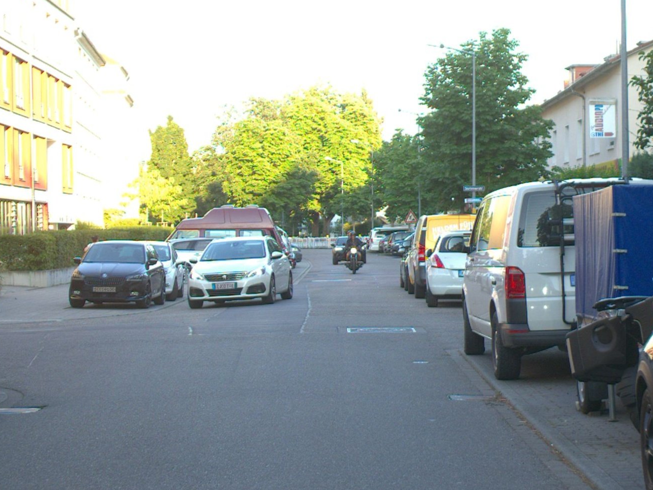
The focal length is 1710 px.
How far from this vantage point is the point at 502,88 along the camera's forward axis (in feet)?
219

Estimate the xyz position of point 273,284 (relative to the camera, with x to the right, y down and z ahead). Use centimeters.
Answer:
(-110, 82, 3593)

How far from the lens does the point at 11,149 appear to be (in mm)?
78056

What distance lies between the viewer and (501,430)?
532 inches

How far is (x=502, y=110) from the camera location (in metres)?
67.2

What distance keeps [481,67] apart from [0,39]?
21762mm

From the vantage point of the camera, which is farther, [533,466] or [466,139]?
[466,139]

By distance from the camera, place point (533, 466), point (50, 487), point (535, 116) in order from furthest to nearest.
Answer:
point (535, 116) → point (533, 466) → point (50, 487)

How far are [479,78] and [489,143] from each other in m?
2.65

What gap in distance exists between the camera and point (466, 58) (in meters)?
68.4

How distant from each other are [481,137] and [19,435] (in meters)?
55.7

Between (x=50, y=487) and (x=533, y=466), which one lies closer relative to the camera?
(x=50, y=487)

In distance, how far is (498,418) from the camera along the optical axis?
14330mm

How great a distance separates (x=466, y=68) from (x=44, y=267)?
23754 mm

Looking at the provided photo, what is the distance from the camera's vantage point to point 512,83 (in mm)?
67058

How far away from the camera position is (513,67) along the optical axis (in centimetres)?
6938

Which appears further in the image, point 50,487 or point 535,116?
point 535,116

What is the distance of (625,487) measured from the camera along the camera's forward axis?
10.3 metres

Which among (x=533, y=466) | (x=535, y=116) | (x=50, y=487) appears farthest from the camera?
(x=535, y=116)

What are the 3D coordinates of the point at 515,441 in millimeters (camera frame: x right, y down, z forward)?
(1406, 1455, 12718)

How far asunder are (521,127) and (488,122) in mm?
1763

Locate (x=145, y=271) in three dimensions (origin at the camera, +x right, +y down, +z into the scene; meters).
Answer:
(-3.92, 0.58, 37.11)

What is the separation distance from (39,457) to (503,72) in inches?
2251
